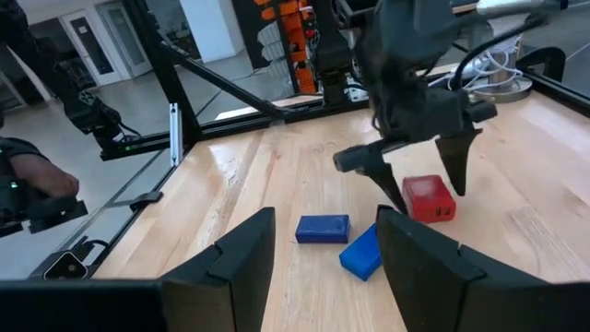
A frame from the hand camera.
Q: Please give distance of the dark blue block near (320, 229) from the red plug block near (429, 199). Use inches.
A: My estimate is 5.0 inches.
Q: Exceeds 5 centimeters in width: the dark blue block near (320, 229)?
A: no
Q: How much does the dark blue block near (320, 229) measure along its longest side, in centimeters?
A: I'd guess 6.2 centimeters.
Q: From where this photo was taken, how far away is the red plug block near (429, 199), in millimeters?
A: 334 millimeters from the camera.
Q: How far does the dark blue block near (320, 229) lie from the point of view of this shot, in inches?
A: Around 13.9 inches.
